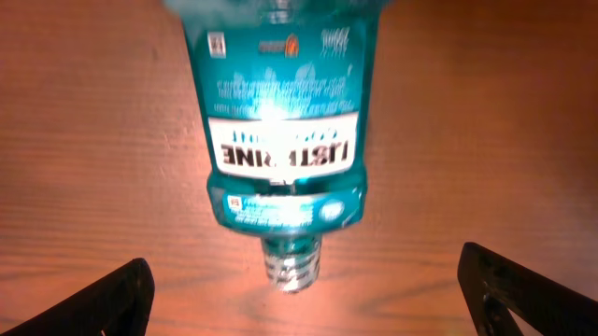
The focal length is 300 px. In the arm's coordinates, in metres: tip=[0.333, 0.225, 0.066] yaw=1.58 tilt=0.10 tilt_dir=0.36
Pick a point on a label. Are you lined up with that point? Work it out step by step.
Label: at (285, 150)
Spot straight below the gripper: (293, 215)
Offset right in the picture ≈ -0.004 m
Offset up in the picture ≈ 0.029 m
Picture right, in the arm's axes = (cos(yaw), sin(yaw)) = (cos(1.58), sin(1.58)) = (-0.009, 1.000)
Picture up, in the arm's axes = (-sin(yaw), cos(yaw)) = (-1.000, -0.009)
Move = offset right · picture right + offset up · picture up = -0.004 · (-0.009, 1.000) + 0.029 · (-1.000, -0.009) = (-0.029, -0.004) m
Target = tip + move = (0.333, 0.225) + (-0.029, -0.004) = (0.304, 0.221) m
Distance to move = √((-0.029)² + (-0.004)²) = 0.029 m
Lined up (within 0.02 m)? 0.029 ≥ 0.02, so no
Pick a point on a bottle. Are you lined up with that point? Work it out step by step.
Bottle: at (281, 51)
Spot straight below the gripper: (293, 215)
Offset right in the picture ≈ -0.004 m
Offset up in the picture ≈ 0.062 m
Picture right, in the arm's axes = (cos(yaw), sin(yaw)) = (cos(1.58), sin(1.58)) = (-0.009, 1.000)
Picture up, in the arm's axes = (-sin(yaw), cos(yaw)) = (-1.000, -0.009)
Move = offset right · picture right + offset up · picture up = -0.004 · (-0.009, 1.000) + 0.062 · (-1.000, -0.009) = (-0.062, -0.005) m
Target = tip + move = (0.333, 0.225) + (-0.062, -0.005) = (0.271, 0.220) m
Distance to move = √((-0.062)² + (-0.005)²) = 0.062 m
Lined up (within 0.02 m)? 0.062 ≥ 0.02, so no
